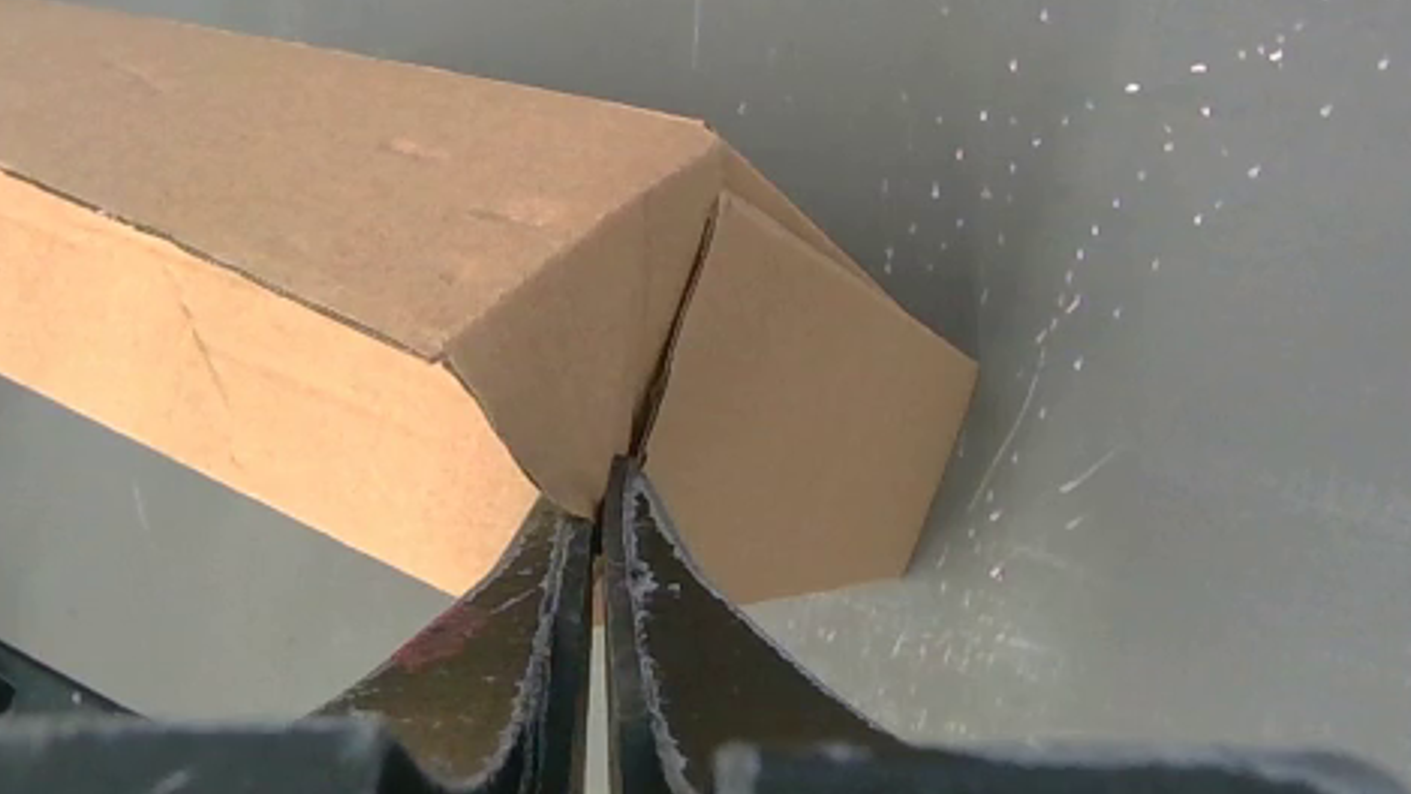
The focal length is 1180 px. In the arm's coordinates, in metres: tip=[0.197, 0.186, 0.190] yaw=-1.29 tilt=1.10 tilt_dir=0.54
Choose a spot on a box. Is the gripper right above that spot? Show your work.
Box: pixel (395, 296)
Going straight down, the gripper lands at: (762, 504)
Offset right in the picture ≈ -0.008 m
Offset up in the picture ≈ 0.021 m
Picture right, in the arm's axes = (cos(yaw), sin(yaw)) = (cos(-1.29), sin(-1.29)) = (0.277, -0.961)
Picture up, in the arm's axes = (-sin(yaw), cos(yaw)) = (0.961, 0.277)
Move = offset right * picture right + offset up * picture up = -0.008 * (0.277, -0.961) + 0.021 * (0.961, 0.277) = (0.018, 0.014) m
New position = tip + move = (0.197, 0.186) + (0.018, 0.014) = (0.215, 0.200) m
Length of the move = sqrt(0.018^2 + 0.014^2) = 0.023 m
Lined up (within 0.02 m)? 0.023 >= 0.02, so no
